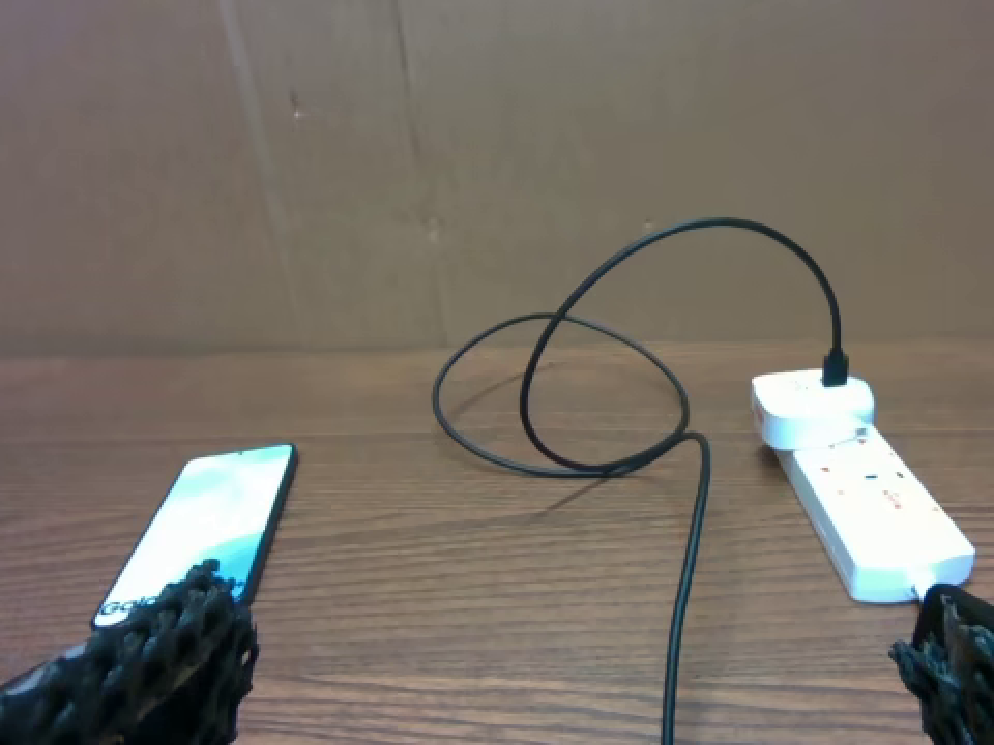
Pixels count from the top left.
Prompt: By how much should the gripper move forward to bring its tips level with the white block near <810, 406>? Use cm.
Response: Around 28.7 centimetres

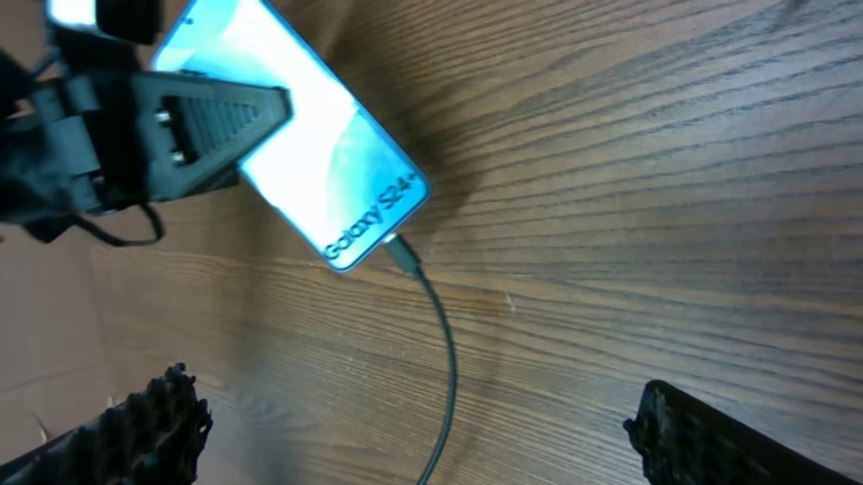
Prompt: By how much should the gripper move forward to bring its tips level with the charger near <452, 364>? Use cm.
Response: Around 16.5 centimetres

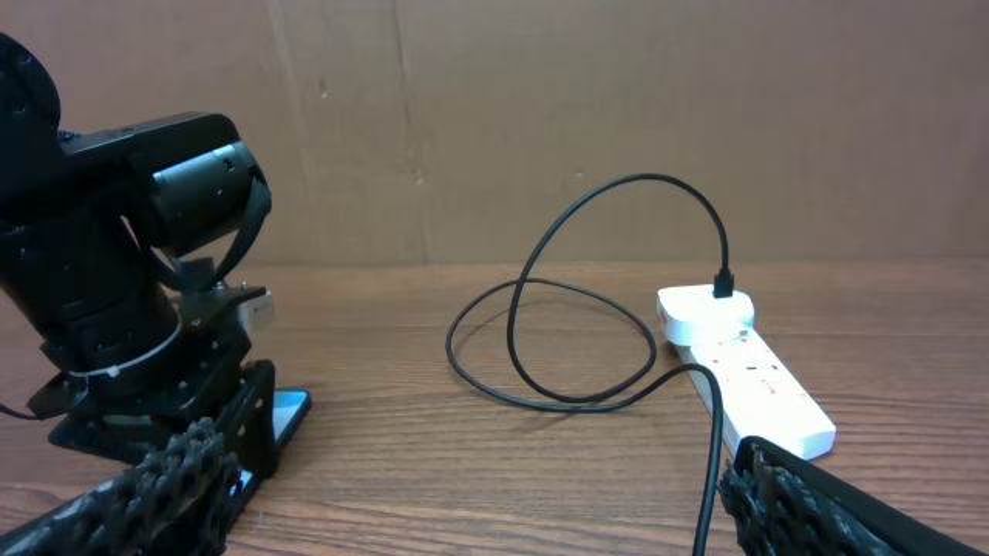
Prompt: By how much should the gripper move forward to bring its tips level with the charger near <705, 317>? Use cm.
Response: Around 27.1 centimetres

